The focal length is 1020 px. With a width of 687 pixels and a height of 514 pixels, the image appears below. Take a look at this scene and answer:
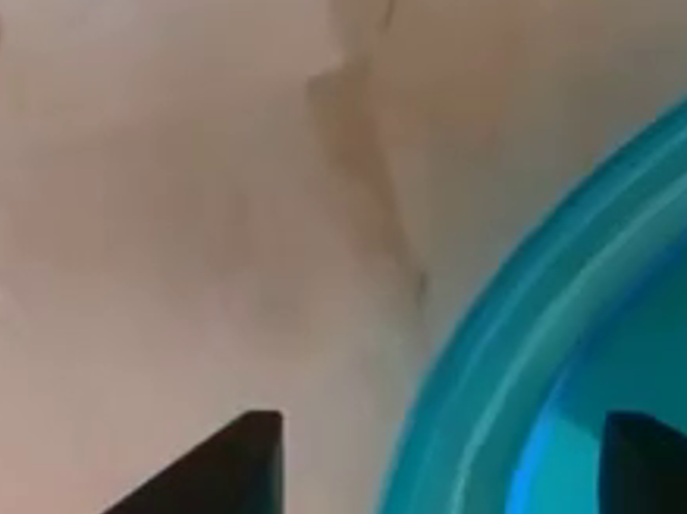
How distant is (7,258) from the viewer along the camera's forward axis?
0.125 meters

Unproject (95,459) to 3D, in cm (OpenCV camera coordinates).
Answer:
(-3.3, 2.7, 13.4)

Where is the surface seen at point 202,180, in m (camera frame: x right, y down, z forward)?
(-0.017, -0.009, 0.120)

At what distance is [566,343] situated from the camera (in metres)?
0.123

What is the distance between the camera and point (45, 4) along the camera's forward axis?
4.49 inches

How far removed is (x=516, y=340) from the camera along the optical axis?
0.406 ft

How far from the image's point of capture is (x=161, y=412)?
131 millimetres

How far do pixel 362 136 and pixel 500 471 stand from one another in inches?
1.84

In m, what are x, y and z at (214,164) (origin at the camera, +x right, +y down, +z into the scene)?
(-0.015, -0.011, 0.120)

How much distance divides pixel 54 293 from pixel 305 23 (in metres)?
0.045

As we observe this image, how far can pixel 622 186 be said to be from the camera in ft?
0.383

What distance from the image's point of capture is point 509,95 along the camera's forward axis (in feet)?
0.379

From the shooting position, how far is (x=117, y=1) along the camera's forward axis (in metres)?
0.114

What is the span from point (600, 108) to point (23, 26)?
6.6 centimetres

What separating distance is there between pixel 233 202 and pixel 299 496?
0.136 feet

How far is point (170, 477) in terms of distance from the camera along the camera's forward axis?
0.086 metres
